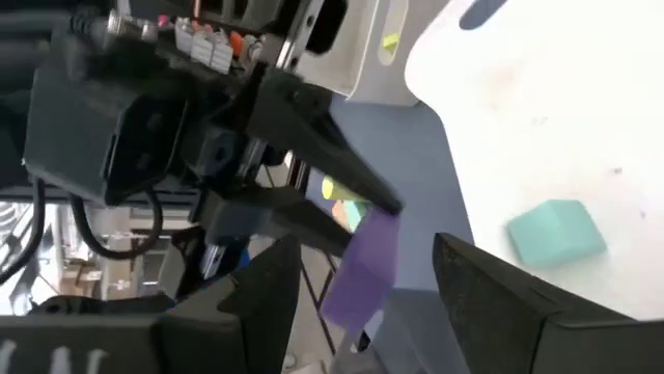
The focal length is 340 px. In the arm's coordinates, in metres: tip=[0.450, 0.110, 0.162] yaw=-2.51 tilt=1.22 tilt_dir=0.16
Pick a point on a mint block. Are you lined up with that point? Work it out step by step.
Mint block: at (556, 231)
Spot straight below the gripper: (641, 234)
Gap right in the picture ≈ -0.022 m
Gap up in the picture ≈ 0.001 m
Picture right, in the arm's axes = (cos(yaw), sin(yaw)) = (cos(-2.51), sin(-2.51)) = (-0.807, -0.590)
Picture up, in the arm's axes = (-sin(yaw), cos(yaw)) = (0.590, -0.807)
Move = gap right × picture right + gap up × picture up = -0.022 × (-0.807, -0.590) + 0.001 × (0.590, -0.807) = (0.018, 0.012) m
Goal = tip + move = (0.450, 0.110) + (0.018, 0.012) = (0.468, 0.122) m
Distance to move = √(0.018² + 0.012²) = 0.022 m
Lined up (within 0.02 m)? 0.022 ≥ 0.02, so no
